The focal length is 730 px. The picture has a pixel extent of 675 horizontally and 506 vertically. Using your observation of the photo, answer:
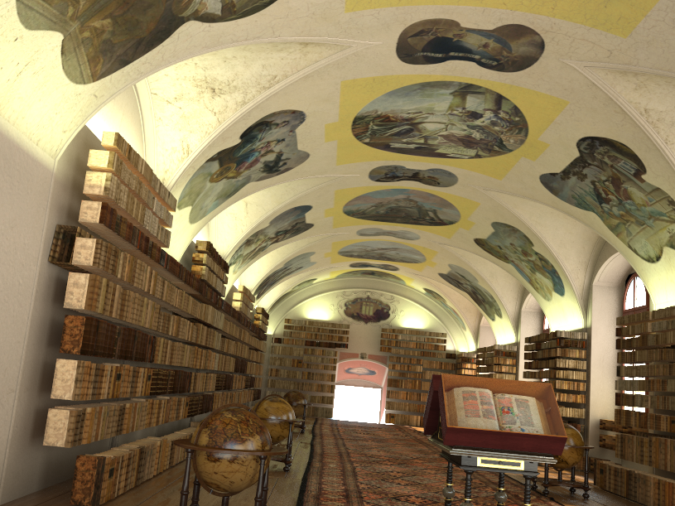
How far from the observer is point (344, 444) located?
71.4 ft

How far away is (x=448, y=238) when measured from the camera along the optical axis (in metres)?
26.3

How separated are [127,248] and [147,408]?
3175 mm

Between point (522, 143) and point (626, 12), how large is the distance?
19.0 ft

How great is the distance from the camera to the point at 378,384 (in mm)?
40913

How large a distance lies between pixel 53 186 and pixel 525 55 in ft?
25.6

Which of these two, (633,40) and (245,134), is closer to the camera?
(633,40)

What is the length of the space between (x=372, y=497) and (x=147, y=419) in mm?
4230

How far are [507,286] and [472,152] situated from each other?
1253 cm

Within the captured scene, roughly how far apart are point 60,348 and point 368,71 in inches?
283

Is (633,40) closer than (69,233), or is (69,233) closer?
(69,233)

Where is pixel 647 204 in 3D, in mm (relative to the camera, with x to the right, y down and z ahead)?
(6401, -1010, 15141)

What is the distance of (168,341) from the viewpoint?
1414 cm

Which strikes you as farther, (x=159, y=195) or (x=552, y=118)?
(x=552, y=118)

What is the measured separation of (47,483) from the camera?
33.6 ft

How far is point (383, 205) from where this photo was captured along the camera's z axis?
77.3 ft

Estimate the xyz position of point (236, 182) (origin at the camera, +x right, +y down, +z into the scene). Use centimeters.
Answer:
(-229, -160, 1663)

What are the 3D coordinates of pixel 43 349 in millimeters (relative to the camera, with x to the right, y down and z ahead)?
(-3837, 1264, 9616)

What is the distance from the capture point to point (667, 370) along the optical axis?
1419 cm

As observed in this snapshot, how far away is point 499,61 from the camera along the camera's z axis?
41.6 ft

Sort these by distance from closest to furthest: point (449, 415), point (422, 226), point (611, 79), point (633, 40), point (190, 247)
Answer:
point (449, 415)
point (633, 40)
point (611, 79)
point (190, 247)
point (422, 226)

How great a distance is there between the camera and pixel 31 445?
9.54 meters

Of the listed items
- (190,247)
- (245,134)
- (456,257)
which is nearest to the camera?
(245,134)
